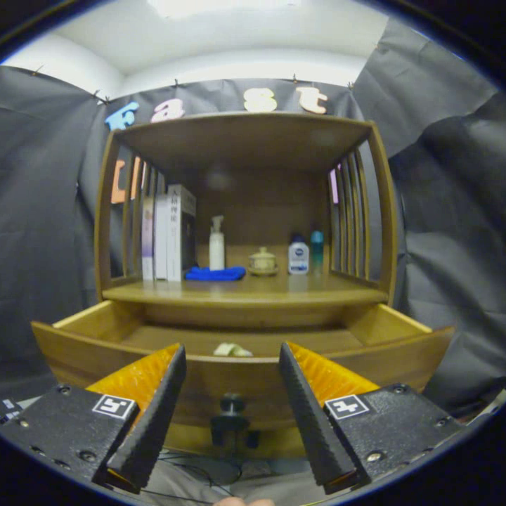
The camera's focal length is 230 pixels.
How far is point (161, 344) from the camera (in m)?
0.39
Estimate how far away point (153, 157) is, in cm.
53.6
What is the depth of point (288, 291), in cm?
42.3
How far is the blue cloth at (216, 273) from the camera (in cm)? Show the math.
Real size: about 15.3 cm
Edge pixels: (185, 273), (245, 273)
Size in the image = 245 - 185 = 60 px
Depth = focal length * real size / size in the image = 230 * 15.3 / 60 = 58.6 cm
